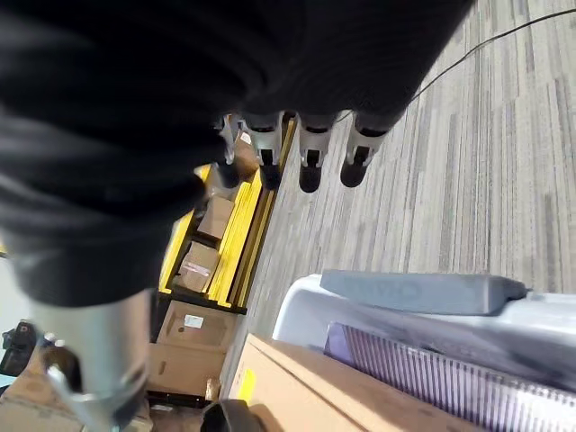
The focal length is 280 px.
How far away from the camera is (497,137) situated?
67.1 cm

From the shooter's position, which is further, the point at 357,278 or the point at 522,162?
the point at 522,162

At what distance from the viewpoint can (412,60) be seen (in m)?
0.078

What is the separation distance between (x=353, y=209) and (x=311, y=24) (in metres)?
1.066

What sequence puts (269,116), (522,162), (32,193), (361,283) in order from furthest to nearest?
(522,162) → (361,283) → (269,116) → (32,193)

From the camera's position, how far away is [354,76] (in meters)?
0.082

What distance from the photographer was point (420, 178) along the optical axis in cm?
84.3

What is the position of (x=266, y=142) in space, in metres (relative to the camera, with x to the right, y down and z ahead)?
(-0.004, -0.045, 0.149)

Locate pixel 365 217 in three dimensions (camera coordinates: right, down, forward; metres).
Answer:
(0.324, -0.042, 1.005)

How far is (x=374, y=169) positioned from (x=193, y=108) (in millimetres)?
1066

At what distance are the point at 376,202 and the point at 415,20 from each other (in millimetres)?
970

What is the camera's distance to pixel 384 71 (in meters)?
0.081

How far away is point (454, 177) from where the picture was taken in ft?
2.448

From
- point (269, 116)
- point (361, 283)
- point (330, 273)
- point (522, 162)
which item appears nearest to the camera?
point (269, 116)

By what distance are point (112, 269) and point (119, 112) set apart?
3.4 cm

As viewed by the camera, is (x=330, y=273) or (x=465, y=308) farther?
(x=330, y=273)

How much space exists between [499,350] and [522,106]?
0.732m

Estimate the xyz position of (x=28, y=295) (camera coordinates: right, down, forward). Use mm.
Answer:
(-55, 15, 65)

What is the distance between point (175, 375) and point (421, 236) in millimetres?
1440

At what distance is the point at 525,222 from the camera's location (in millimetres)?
562

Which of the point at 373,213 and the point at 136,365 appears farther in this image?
the point at 373,213

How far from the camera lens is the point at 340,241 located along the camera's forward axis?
1.098 meters

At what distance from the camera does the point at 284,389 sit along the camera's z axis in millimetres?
197
